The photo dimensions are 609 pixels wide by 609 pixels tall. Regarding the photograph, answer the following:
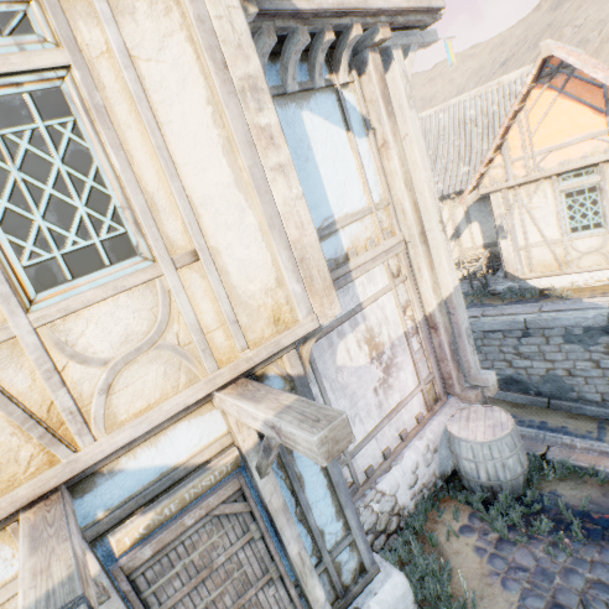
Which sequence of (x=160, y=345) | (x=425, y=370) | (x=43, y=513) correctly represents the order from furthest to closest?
(x=425, y=370) → (x=160, y=345) → (x=43, y=513)

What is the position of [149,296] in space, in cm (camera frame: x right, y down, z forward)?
(-114, -6, 279)

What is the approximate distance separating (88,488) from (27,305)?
55.1 inches

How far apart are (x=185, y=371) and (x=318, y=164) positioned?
11.7ft

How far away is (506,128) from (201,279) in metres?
10.9

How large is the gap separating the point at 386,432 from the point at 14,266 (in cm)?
538

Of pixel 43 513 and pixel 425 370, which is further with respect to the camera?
pixel 425 370

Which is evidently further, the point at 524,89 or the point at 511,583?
the point at 524,89

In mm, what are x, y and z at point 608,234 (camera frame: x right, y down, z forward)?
(8050, -1844, 11477)

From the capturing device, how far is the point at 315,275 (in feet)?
12.2

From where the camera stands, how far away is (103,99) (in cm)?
261

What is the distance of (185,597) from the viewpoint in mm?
3098

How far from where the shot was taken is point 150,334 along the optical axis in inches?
110

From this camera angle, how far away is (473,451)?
5928 mm

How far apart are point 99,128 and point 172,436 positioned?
232cm

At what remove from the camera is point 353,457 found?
18.4 ft

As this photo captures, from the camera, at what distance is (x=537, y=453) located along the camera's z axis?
21.6 ft

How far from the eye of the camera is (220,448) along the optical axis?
3.31 meters

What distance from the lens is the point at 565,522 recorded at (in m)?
5.53

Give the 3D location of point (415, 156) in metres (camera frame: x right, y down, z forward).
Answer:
(1.73, -2.35, 6.60)

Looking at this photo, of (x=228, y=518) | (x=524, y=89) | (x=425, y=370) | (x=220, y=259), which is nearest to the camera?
(x=220, y=259)

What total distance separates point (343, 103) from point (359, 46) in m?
0.93
